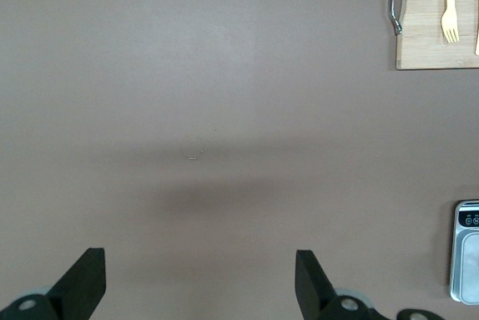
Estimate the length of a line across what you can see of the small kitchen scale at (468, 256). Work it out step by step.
True size ≈ 20.1 cm
Edges: (468, 200), (468, 304)
Size in the image = 304 - 200 = 104 px
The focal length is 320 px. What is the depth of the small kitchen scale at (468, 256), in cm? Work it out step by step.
Depth = focal length · true size / size in the image = 320 · 20.1 / 104 = 61.8 cm
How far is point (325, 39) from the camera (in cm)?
55.6
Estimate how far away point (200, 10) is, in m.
0.542
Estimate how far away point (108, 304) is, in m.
0.622
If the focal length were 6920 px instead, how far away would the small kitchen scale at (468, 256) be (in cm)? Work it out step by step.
Depth = focal length · true size / size in the image = 6920 · 20.1 / 104 = 1337.4 cm
